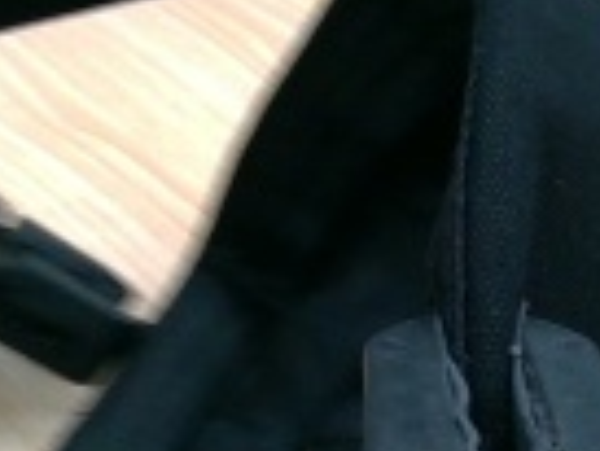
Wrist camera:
Of the two, the spot at <142, 356> and the spot at <470, 378>, the farther is the spot at <142, 356>.
The depth of the spot at <50, 295> is 25.7 centimetres.
The estimated depth of the spot at <497, 295> from the camera is 10.2 centimetres.
The spot at <282, 286> has a depth from the camera of 25.5 centimetres.
The camera is separated from the spot at <492, 186> by 10.6 centimetres.
The spot at <234, 374> lies at roughly 25.3 centimetres from the camera.
